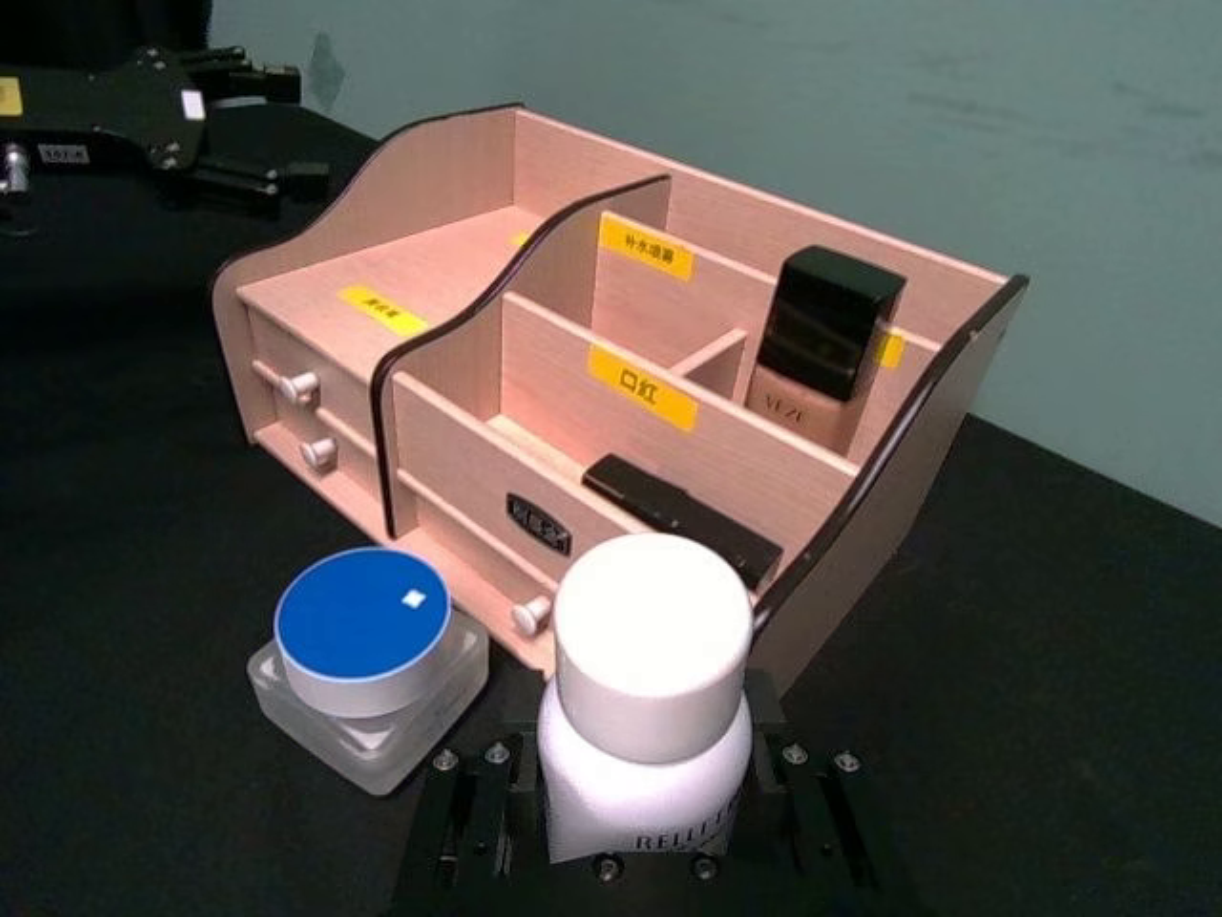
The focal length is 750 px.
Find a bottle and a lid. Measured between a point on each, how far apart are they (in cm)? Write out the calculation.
Bottle: pixel (642, 715), depth: about 11.6 cm
Lid: pixel (652, 612), depth: about 12.4 cm
Gap in the image plane: about 1.5 cm
Depth gap = 12.4 - 11.6 = 0.8 cm
Straight-line distance = sqrt(gap in the image plane^2 + depth gap^2) = sqrt(1.5^2 + 0.8^2) = 1.7 cm
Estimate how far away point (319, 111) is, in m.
0.83
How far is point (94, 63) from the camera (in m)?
0.85
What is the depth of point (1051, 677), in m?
0.31
